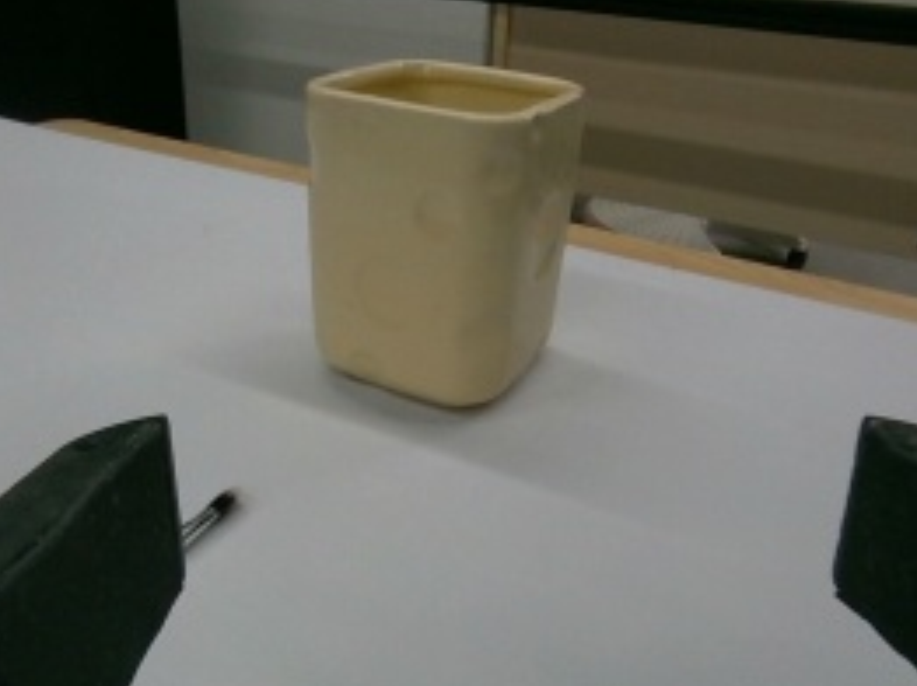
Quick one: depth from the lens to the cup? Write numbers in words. twenty-three centimetres
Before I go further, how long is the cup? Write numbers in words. thirteen centimetres
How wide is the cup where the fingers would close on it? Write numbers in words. ten centimetres
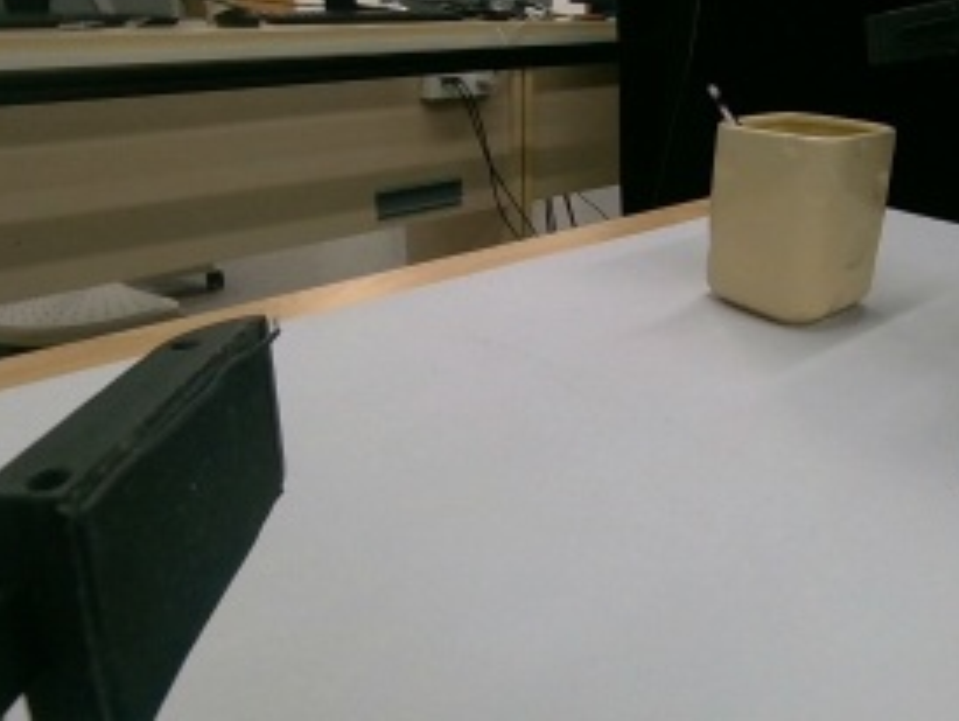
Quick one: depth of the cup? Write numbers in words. forty-one centimetres
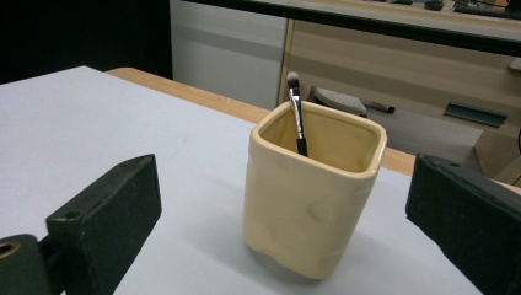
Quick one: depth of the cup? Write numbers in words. sixteen centimetres
